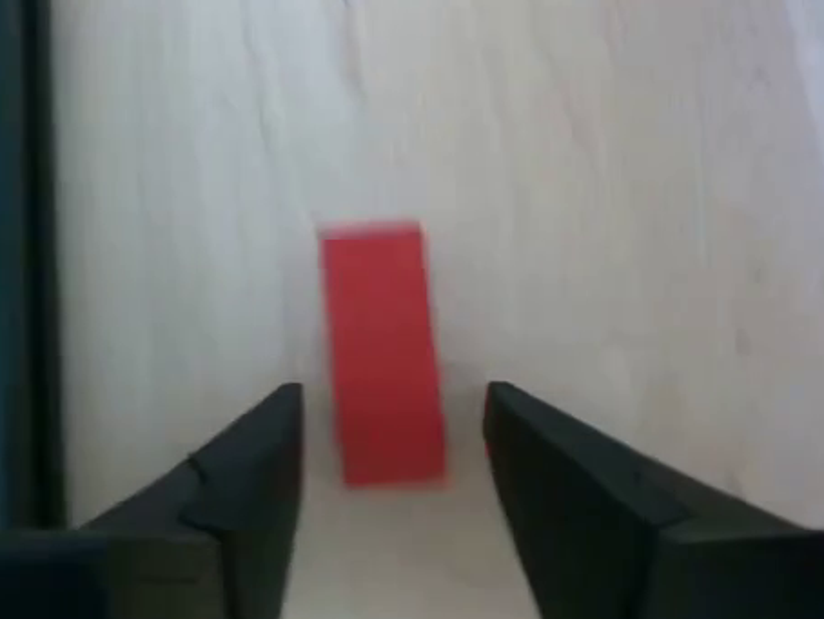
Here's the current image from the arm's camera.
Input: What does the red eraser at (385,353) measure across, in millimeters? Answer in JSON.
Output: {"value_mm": 20}
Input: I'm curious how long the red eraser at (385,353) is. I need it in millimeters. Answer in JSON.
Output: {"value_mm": 49}
